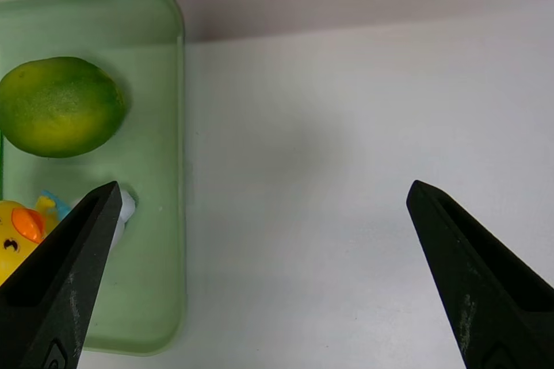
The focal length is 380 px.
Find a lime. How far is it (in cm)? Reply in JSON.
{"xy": [58, 106], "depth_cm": 23.1}
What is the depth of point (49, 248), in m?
0.091
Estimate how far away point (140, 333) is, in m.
0.284
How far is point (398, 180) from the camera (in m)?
0.249
